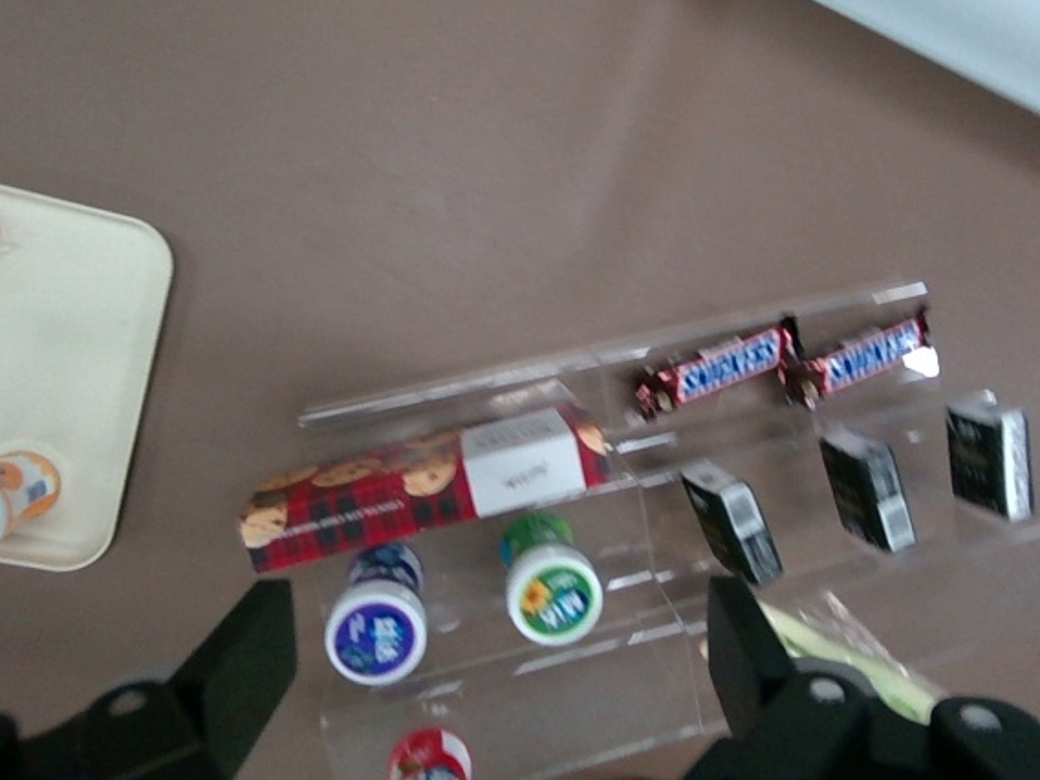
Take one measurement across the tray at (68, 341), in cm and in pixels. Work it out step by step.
True span: about 27.0 cm
Edges: (64, 568), (65, 202)
Span in pixels = sqrt((65 - 64)^2 + (568 - 202)^2) = 366 px
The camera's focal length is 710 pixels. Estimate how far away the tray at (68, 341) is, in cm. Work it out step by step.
Depth = focal length * true span / span in pixels = 710 * 27.0 / 366 = 52.4 cm
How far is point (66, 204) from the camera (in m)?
0.503
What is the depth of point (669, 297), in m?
0.581
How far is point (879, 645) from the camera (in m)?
0.638
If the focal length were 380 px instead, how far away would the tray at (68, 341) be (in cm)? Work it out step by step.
Depth = focal length * true span / span in pixels = 380 * 27.0 / 366 = 28.0 cm
